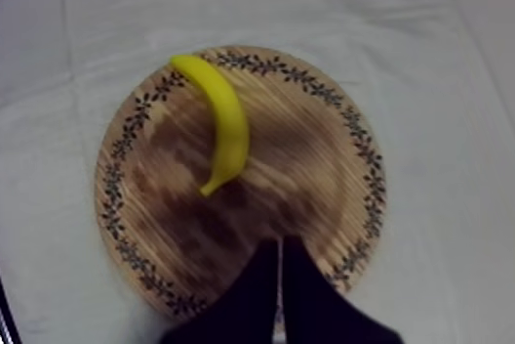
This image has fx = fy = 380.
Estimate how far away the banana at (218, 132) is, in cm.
37.7
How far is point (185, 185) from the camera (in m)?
0.373
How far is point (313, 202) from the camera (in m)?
0.395
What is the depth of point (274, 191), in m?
0.390
